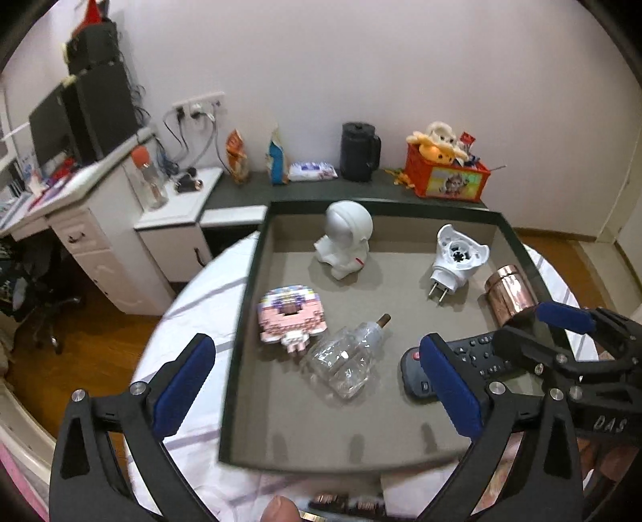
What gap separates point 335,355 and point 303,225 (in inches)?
5.61

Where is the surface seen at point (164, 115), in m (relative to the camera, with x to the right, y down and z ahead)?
(-0.672, -0.663, 0.806)

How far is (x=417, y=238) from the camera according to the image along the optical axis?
26.9cm

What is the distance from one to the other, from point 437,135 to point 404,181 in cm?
27.3

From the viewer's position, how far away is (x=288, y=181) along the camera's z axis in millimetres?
973

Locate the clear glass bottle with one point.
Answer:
[344,357]

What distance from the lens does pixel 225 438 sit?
109mm

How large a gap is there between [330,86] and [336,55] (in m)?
0.143

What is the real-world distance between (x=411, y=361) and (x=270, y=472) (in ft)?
0.438

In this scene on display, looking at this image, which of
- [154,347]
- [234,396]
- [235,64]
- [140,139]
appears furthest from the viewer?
[140,139]

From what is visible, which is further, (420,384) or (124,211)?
(124,211)

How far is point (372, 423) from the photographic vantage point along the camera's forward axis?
0.155 metres

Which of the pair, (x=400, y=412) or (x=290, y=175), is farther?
(x=290, y=175)

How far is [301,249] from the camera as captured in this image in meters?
0.273

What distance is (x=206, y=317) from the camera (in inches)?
8.70

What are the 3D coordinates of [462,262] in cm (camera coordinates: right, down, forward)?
(14.4, -0.1, 21.2)

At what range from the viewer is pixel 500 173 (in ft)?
3.373

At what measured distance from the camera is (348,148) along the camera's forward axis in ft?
2.892
